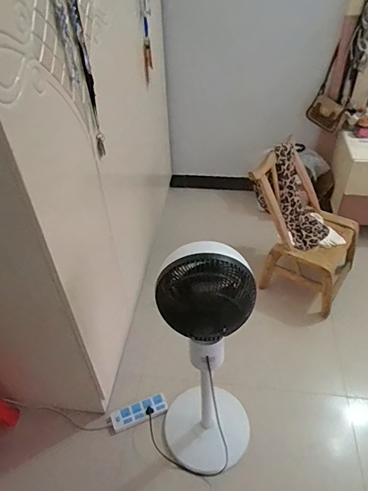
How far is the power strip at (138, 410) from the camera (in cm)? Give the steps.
Opposite edges: (110, 424), (166, 400)
Actual size: about 21.9 cm
Apparent size = sqrt((166 - 110)^2 + (424 - 400)^2) = 61 px
Focal length: about 380 px
Depth = focal length * actual size / apparent size = 380 * 21.9 / 61 = 136.4 cm
